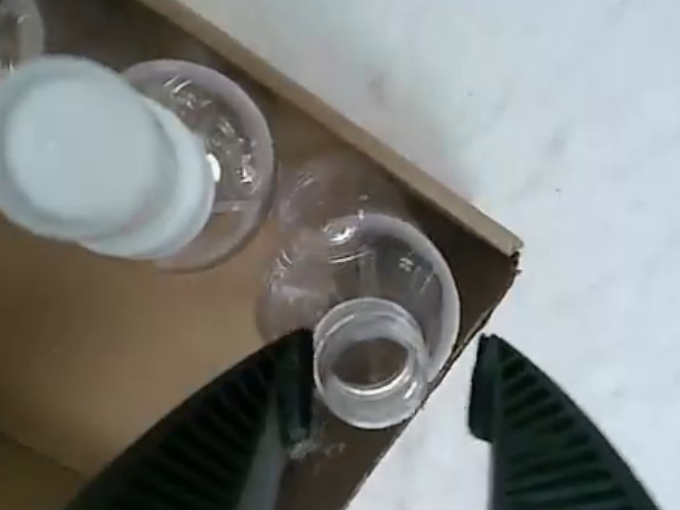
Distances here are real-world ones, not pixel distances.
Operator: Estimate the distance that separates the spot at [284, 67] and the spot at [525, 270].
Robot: Roughly 0.100 m in a straight line.
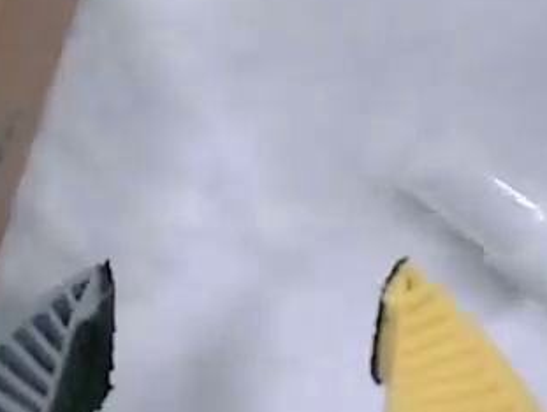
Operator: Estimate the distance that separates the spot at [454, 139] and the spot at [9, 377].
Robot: Roughly 0.110 m in a straight line.
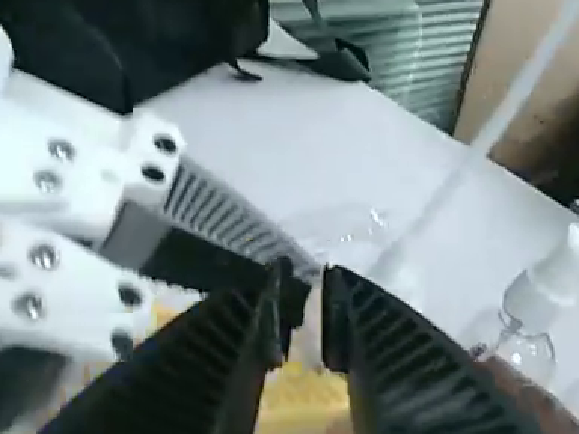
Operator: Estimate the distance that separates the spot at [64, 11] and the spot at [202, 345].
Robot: Roughly 0.508 m in a straight line.
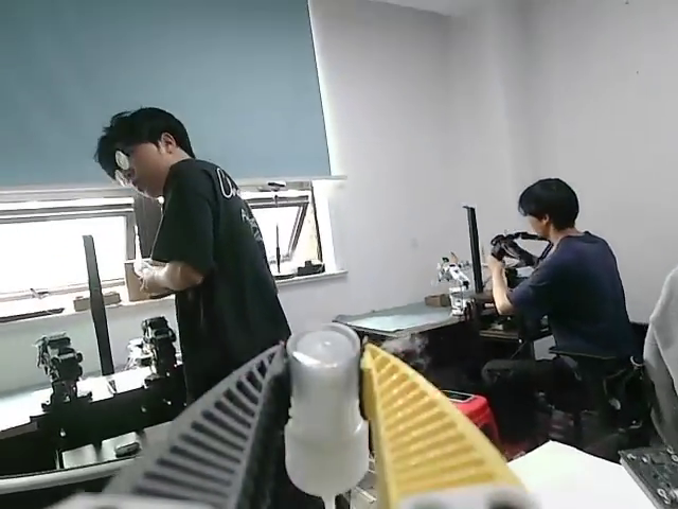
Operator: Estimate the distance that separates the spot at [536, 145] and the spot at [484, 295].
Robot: Roughly 1.464 m in a straight line.
